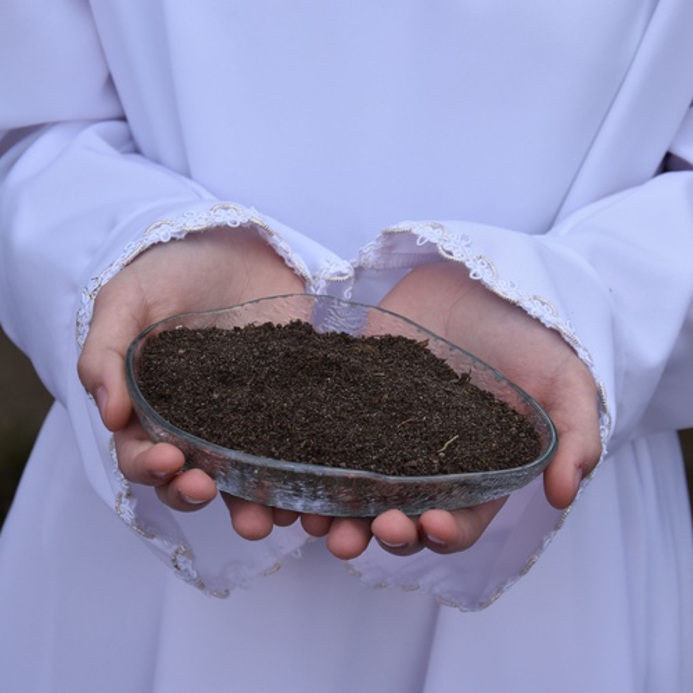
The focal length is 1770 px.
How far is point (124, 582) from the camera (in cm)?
90.3
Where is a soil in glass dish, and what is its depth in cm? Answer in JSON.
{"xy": [330, 401], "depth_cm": 79.5}
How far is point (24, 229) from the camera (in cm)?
87.6
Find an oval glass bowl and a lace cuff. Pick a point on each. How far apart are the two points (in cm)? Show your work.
Oval glass bowl: pixel (320, 477), depth ≈ 72.2 cm
Lace cuff: pixel (139, 505), depth ≈ 80.7 cm
Difference across the image ≈ 8.6 cm
Depth difference = 80.7 - 72.2 = 8.5 cm
Distance = √(difference across the image² + depth difference²) = √(8.6² + 8.5²) = 12.1 cm
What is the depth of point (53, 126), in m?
0.93
